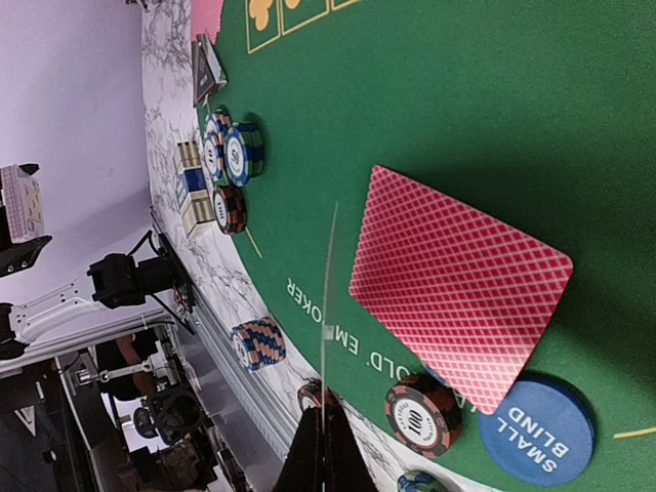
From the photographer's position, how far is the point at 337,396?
0.218 meters

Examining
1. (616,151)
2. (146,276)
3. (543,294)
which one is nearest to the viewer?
(616,151)

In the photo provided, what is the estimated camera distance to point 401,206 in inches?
5.21

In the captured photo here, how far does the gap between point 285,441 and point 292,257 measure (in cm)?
23.9

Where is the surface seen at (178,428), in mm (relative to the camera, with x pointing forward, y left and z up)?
(2579, 1205, -1584)

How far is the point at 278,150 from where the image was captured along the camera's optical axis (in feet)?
0.669

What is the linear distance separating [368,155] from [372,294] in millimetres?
61

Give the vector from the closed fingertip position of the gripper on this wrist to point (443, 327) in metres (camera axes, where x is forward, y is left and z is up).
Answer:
(0.030, -0.045, 0.021)

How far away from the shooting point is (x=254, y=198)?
0.804ft

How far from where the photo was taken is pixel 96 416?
911 millimetres

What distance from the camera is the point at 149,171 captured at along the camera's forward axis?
0.655 meters

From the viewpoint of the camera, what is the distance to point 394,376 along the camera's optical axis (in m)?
0.163

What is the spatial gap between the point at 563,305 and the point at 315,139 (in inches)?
5.25

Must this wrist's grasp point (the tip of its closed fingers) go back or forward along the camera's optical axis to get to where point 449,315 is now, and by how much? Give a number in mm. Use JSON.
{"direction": "forward", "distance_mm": 27}

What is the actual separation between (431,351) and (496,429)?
42mm

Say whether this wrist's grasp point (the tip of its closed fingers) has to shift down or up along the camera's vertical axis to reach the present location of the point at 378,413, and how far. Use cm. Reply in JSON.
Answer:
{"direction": "down", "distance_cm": 4.2}

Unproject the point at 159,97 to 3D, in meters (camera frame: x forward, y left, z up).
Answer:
(0.469, 0.243, 0.221)

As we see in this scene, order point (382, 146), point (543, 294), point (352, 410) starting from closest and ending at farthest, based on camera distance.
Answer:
point (543, 294), point (382, 146), point (352, 410)

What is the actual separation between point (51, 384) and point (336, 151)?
5.601m

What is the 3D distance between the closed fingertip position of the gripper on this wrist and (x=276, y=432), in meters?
0.314

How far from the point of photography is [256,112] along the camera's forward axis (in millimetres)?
216

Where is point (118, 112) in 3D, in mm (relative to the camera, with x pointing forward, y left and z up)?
(615, 416, 271)

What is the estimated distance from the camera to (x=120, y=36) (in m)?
0.542

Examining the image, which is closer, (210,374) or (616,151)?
(616,151)

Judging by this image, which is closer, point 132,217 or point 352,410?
point 352,410

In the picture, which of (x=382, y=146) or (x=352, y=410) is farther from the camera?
(x=352, y=410)

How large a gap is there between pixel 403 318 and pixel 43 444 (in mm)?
5678
